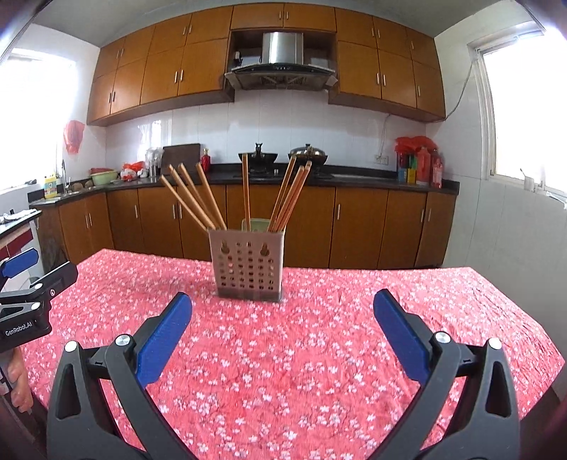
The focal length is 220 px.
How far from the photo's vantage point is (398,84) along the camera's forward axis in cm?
137.8

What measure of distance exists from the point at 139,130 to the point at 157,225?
1216 mm

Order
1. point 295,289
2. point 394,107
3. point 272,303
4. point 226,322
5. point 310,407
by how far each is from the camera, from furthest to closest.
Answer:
point 394,107, point 295,289, point 272,303, point 226,322, point 310,407

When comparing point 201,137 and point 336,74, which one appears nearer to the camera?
point 336,74

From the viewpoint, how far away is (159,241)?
1554 mm

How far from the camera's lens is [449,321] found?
307mm

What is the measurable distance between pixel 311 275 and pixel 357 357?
0.26m

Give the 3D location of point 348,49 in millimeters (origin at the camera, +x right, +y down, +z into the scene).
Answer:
(543, -1506, 1296)

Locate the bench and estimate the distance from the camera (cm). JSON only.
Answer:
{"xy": [319, 354], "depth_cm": 27.5}

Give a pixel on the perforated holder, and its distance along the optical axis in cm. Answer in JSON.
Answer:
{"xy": [247, 263], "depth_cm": 37.5}

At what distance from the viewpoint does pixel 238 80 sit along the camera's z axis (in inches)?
57.75

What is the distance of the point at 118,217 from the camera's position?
4.874 ft

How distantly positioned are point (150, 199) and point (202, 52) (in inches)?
51.08

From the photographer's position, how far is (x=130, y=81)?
130.3cm

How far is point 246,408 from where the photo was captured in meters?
0.18

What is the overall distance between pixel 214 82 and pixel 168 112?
735mm

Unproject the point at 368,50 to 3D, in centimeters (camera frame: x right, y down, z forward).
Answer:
(72.3, -153.2, 128.9)

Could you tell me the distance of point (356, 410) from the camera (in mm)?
178

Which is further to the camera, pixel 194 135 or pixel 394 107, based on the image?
pixel 194 135
